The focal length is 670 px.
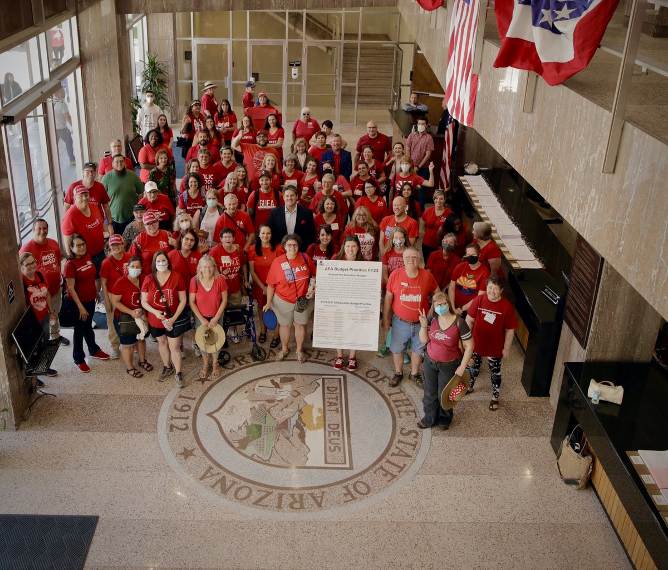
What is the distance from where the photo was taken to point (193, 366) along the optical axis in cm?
821

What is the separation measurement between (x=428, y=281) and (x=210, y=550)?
3.50m

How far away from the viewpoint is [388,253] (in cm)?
812

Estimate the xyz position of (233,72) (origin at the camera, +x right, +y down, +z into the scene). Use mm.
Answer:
(-3047, -6449, 20469)

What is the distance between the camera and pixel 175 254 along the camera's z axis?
7.68 metres

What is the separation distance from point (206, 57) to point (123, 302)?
1468 cm

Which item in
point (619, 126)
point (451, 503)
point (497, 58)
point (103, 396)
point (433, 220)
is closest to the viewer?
point (619, 126)

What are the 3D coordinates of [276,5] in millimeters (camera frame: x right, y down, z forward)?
(-1124, -5505, 13297)

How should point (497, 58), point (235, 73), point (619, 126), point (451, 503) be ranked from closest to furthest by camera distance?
point (619, 126), point (497, 58), point (451, 503), point (235, 73)

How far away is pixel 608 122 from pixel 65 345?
7.06 meters

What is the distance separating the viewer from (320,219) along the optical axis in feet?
29.2

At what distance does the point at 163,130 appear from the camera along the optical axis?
12.0 m

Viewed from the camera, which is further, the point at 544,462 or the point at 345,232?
the point at 345,232

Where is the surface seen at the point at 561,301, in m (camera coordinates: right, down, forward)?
(2.55, 0.18, 7.57)

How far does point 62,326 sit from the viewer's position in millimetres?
8305

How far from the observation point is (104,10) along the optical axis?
39.7ft

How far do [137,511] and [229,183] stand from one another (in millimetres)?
4591

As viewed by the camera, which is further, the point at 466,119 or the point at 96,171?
the point at 96,171

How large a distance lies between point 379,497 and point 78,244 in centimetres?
423

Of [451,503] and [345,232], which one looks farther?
[345,232]

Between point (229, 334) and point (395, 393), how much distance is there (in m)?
2.37

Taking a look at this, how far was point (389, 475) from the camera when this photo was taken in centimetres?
657

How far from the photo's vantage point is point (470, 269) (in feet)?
25.1
